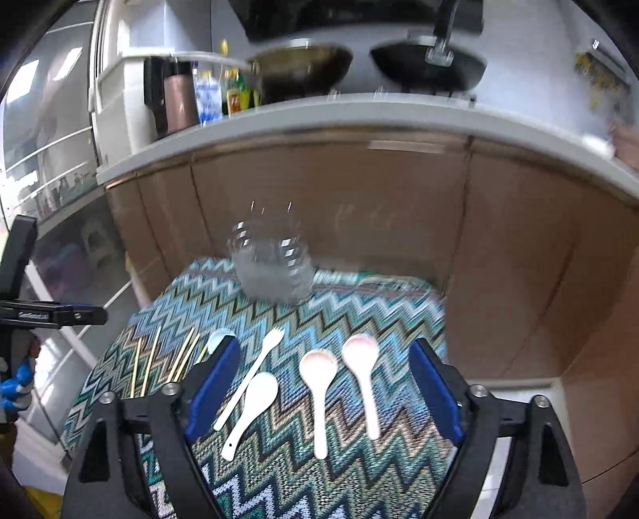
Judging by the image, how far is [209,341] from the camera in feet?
1.226

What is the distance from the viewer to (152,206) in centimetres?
56.8

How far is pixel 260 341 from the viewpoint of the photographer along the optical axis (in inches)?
14.86

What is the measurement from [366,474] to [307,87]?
0.800 metres

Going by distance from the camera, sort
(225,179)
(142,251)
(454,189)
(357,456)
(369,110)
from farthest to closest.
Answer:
1. (142,251)
2. (225,179)
3. (454,189)
4. (369,110)
5. (357,456)

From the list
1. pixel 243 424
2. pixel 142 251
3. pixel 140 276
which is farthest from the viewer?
pixel 140 276

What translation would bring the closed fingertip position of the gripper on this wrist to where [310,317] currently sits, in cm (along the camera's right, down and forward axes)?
(-2.6, 4.1, 28.5)

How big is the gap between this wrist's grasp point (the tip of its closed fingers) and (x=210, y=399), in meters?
0.070

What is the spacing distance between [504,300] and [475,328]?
10.8 cm

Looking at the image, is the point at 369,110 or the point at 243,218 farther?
the point at 243,218

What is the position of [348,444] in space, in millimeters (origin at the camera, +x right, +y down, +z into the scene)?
(27, 201, 235)

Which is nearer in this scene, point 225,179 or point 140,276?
point 225,179

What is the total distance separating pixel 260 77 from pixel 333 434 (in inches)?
29.78

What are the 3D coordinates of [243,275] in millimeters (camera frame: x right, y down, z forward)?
(-149, 6, 430)

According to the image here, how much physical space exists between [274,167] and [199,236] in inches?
11.88

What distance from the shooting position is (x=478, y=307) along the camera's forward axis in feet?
1.568

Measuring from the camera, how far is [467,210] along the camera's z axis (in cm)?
37.1

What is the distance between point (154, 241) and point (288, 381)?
655 mm

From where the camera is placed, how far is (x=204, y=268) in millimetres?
569

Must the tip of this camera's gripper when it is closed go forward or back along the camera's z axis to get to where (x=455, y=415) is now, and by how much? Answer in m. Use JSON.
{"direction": "back", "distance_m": 0.065}

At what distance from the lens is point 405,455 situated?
0.213 m

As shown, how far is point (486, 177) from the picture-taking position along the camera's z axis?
324mm

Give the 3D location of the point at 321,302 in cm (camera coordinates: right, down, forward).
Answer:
(-0.6, 5.5, 44.4)

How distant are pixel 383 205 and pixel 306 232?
0.162 m

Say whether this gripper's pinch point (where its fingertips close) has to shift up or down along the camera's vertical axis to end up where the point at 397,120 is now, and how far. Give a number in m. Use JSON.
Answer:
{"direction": "up", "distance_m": 0.268}

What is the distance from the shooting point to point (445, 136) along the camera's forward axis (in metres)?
0.309

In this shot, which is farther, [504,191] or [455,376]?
[504,191]
